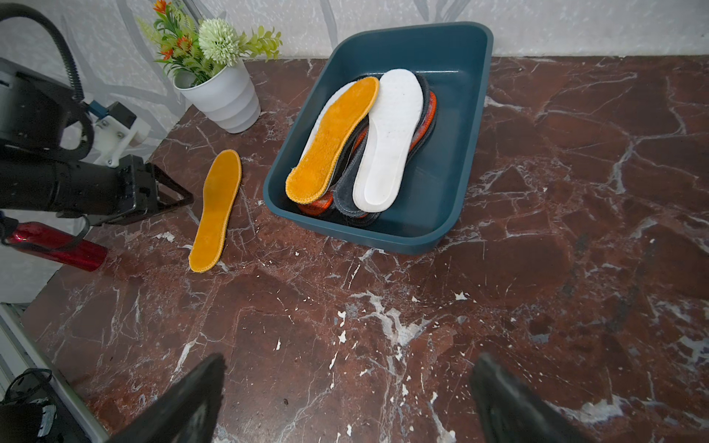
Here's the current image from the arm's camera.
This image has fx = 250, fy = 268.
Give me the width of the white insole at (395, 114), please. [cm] 6.0
